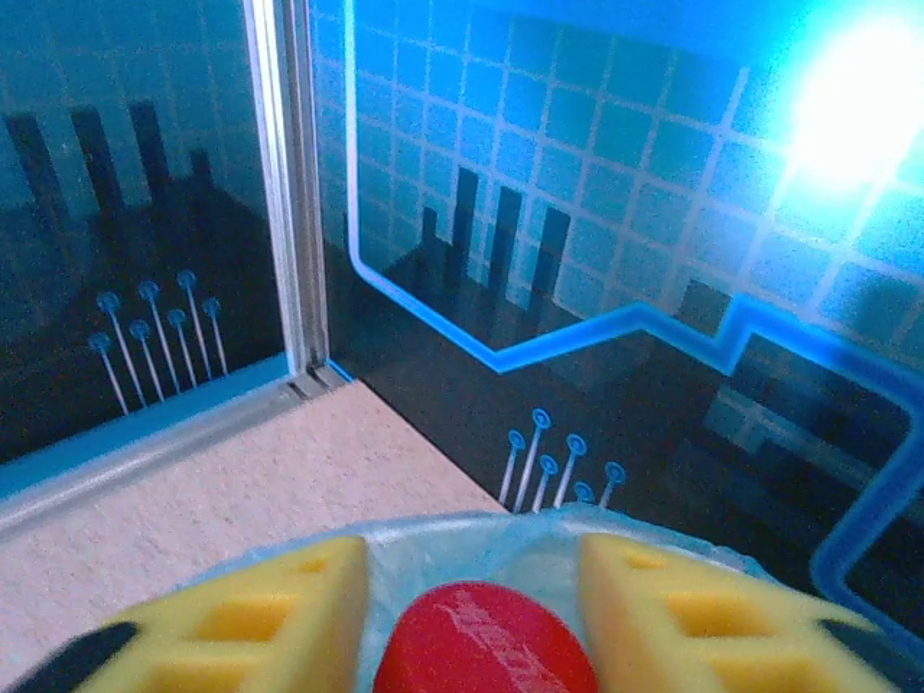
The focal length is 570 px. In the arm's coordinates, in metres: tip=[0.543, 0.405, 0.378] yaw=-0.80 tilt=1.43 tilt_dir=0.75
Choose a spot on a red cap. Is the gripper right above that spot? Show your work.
Red cap: at (472, 635)
Spot straight below the gripper: below the image
Error right in the image ≈ -0.001 m
Error up in the image ≈ -0.016 m, after correcting for the viewing angle (in raw pixels, the point is above the landing spot)
Image right, in the arm's axes = (cos(yaw), sin(yaw)) = (cos(-0.80), sin(-0.80)) = (0.697, -0.717)
Image up, in the arm's axes = (-sin(yaw), cos(yaw)) = (0.717, 0.697)
Move = error right · image right + error up · image up = -0.001 · (0.697, -0.717) + (-0.016) · (0.717, 0.697) = (-0.012, -0.010) m
New position = tip + move = (0.543, 0.405) + (-0.012, -0.010) = (0.531, 0.395) m
Length of the move = √((-0.012)² + (-0.010)²) = 0.016 m
Lined up (within 0.02 m)? 0.016 < 0.02, so yes
